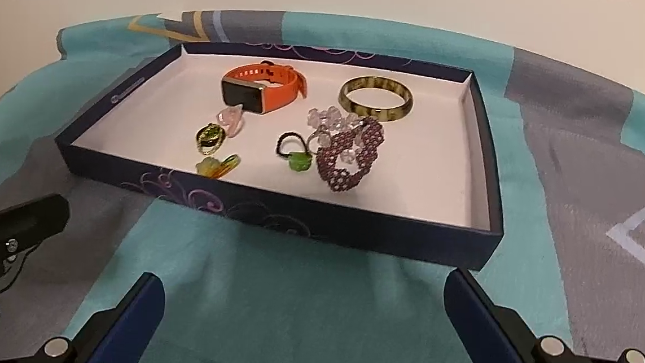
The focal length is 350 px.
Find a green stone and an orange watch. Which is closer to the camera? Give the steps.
Green stone: at (298, 161), depth ≈ 21.8 cm
Orange watch: at (242, 84), depth ≈ 26.2 cm
Depths: 21.8 < 26.2
Closer: green stone
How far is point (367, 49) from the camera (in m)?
0.34
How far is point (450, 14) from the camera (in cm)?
31.0
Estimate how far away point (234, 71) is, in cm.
29.7
